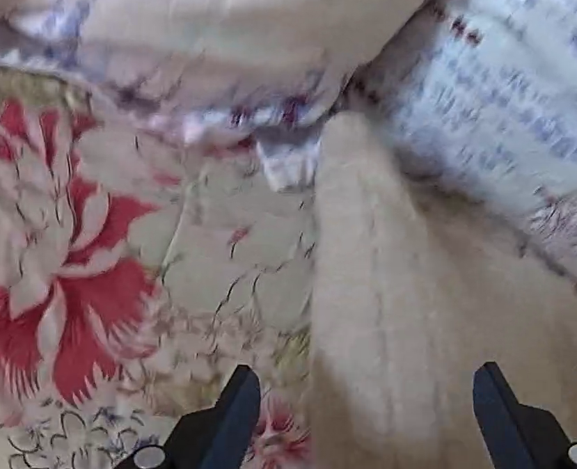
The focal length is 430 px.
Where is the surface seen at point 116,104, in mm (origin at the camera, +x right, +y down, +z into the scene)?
(-78, -58, 173)

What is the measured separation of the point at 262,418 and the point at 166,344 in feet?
0.146

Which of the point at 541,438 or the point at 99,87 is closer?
the point at 541,438

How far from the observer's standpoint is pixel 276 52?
6.42 inches

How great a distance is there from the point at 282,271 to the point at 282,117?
74 millimetres

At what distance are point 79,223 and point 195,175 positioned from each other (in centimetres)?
5.8

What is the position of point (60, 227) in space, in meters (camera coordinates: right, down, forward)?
(-0.084, -0.004, 0.141)

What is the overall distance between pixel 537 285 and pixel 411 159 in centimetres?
17.9

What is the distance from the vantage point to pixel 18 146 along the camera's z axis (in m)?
0.143

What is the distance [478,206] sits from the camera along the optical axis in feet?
0.959

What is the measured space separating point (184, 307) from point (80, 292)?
4.0 cm

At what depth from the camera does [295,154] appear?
0.213 metres

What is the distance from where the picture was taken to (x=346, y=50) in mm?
183

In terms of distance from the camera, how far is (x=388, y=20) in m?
0.183

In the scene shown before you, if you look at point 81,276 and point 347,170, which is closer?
point 81,276

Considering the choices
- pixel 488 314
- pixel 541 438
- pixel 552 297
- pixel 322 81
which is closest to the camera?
pixel 541 438

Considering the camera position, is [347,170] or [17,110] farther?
[347,170]

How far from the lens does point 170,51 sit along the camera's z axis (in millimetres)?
148

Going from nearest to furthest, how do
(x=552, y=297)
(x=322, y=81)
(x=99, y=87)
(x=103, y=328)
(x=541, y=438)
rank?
(x=541, y=438)
(x=103, y=328)
(x=99, y=87)
(x=322, y=81)
(x=552, y=297)

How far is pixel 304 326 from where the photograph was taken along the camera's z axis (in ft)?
0.589

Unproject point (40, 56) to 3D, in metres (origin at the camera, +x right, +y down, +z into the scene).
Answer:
(-0.108, -0.075, 0.148)

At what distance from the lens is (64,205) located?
0.145 meters

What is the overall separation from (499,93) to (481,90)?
11 mm
